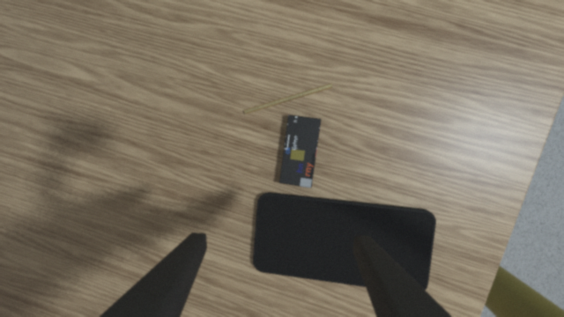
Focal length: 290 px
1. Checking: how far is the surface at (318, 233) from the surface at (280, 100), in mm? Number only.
127
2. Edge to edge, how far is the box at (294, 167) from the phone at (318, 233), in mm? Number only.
9
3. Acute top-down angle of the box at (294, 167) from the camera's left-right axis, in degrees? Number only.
82
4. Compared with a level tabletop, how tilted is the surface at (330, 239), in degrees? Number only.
0
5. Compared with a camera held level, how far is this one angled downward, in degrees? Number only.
82
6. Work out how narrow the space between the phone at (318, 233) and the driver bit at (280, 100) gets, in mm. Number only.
77
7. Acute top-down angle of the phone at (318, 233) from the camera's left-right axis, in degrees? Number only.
5
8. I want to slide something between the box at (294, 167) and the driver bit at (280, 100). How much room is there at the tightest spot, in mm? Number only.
13
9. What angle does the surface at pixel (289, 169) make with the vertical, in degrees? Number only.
90
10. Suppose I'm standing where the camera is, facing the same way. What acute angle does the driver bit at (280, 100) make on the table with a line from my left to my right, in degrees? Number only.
16
